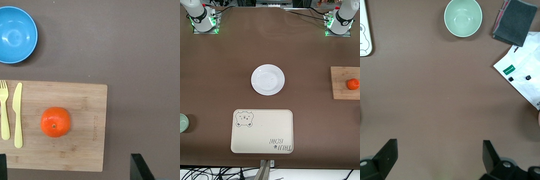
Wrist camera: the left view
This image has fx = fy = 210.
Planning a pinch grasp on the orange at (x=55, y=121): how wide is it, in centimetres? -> 7.2 cm
